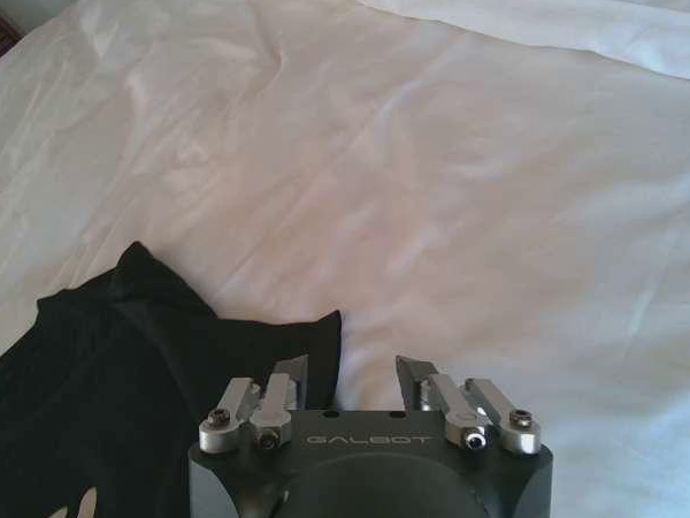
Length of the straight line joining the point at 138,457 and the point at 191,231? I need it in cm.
18.7
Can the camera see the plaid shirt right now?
nope
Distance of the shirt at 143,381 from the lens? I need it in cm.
31.3
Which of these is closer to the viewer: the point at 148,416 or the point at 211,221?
point at 148,416
